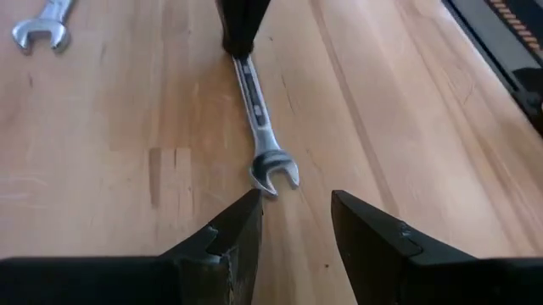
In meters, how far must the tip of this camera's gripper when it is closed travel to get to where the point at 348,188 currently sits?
0.038

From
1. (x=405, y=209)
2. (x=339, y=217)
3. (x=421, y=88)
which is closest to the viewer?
(x=339, y=217)

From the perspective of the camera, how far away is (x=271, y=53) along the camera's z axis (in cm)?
17.6

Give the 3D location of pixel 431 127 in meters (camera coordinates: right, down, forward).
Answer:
(0.100, -0.018, 0.173)

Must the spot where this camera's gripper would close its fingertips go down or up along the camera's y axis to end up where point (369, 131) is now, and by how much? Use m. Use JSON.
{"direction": "up", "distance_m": 0.033}

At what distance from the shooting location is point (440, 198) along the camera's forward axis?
14.6cm

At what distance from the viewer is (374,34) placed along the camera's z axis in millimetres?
215

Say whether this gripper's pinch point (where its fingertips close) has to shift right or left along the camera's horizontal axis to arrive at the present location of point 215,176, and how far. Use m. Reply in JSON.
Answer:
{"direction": "left", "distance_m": 0.037}

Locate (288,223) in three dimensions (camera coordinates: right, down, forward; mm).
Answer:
(6, 30, 121)

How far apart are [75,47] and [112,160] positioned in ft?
0.244

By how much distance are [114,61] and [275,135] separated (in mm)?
95

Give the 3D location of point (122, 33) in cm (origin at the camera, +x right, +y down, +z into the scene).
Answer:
(-8.7, -7.1, 15.7)

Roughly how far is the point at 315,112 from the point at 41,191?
0.132 metres

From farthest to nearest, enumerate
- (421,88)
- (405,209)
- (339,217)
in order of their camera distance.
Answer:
(421,88)
(405,209)
(339,217)

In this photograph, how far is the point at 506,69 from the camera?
22.4 centimetres

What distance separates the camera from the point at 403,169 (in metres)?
0.150

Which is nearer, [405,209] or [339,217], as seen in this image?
[339,217]

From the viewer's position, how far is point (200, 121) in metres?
0.138

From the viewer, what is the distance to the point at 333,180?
0.137m

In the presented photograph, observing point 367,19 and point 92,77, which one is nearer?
point 92,77

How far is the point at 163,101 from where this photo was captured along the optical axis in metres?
0.139

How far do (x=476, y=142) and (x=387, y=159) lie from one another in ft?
0.237

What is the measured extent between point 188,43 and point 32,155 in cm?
9.8

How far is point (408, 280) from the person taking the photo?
0.188 ft

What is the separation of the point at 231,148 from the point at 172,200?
0.036 meters

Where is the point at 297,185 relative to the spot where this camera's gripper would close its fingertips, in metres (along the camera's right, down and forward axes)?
(0.001, -0.005, 0.020)
